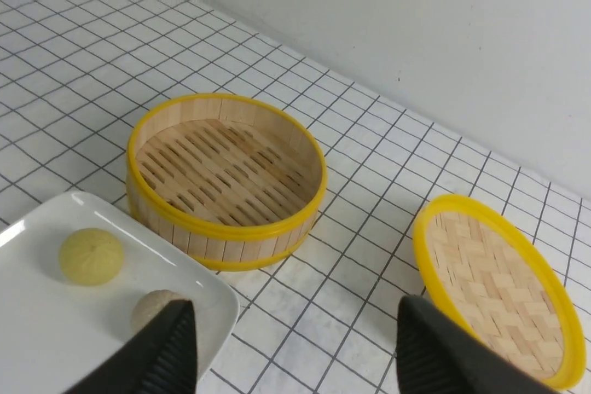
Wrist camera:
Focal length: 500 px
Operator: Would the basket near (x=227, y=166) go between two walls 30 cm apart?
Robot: Yes
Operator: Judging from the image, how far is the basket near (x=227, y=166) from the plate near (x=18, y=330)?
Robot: 27.8 cm
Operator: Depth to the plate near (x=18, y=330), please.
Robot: 43.2 cm
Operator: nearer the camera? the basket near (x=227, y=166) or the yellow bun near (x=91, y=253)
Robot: The yellow bun
